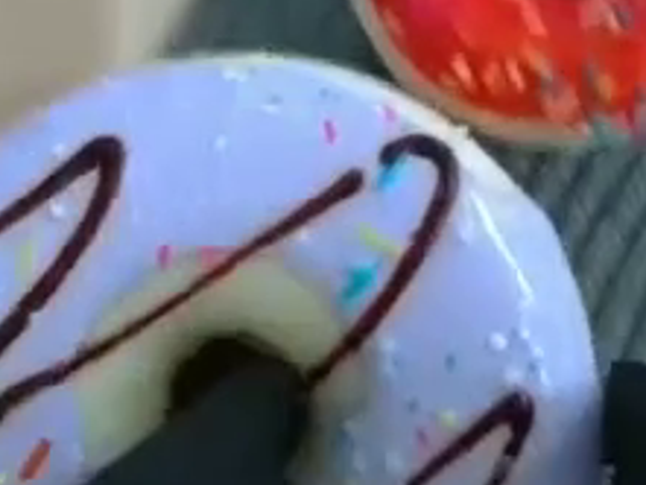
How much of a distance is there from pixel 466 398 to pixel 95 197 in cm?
4.4

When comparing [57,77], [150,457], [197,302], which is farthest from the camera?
[57,77]

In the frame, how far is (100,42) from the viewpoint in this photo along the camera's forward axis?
5.24 inches

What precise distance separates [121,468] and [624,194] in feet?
0.244

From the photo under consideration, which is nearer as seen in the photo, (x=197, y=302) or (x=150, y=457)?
(x=150, y=457)

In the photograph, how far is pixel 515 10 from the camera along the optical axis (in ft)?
0.332

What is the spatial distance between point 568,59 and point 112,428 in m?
0.062

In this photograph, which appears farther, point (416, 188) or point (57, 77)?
point (57, 77)

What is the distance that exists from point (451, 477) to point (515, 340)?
15mm

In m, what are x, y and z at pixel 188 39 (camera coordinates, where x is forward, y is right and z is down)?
(0.131, -0.018, -0.028)

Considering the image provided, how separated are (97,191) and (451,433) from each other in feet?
0.146

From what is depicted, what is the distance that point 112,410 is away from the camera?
10.1cm

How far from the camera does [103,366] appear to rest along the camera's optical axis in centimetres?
10.1

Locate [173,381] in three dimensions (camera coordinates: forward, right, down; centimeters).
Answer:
(10.2, -1.6, 1.5)

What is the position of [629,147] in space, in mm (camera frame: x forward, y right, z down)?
(121, 40, -12)

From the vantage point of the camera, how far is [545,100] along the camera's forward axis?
0.330ft

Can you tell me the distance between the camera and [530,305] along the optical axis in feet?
0.315

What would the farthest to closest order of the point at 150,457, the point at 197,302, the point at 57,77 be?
the point at 57,77 > the point at 197,302 > the point at 150,457

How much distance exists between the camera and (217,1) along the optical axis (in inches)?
5.16

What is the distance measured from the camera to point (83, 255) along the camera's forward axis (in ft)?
0.332

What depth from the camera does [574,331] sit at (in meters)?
0.098
